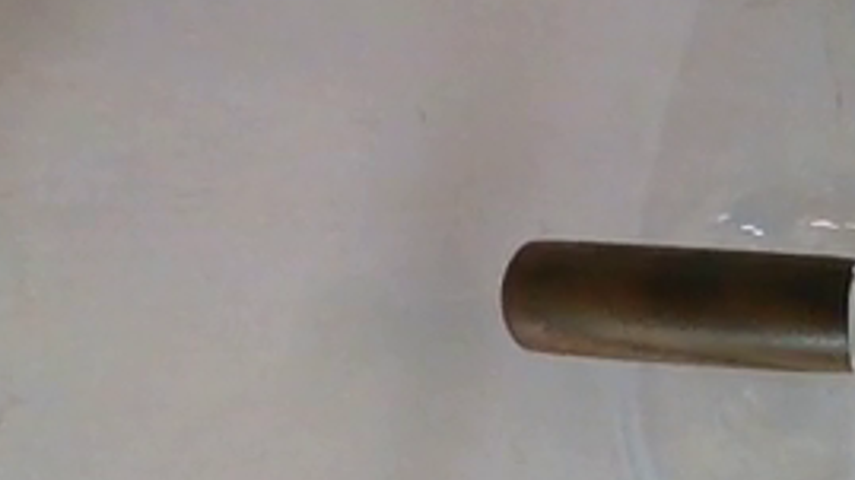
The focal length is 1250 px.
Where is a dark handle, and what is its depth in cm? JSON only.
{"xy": [745, 309], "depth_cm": 21.4}
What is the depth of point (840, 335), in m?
0.207
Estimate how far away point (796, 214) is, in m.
0.343
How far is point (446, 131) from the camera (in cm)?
27.9
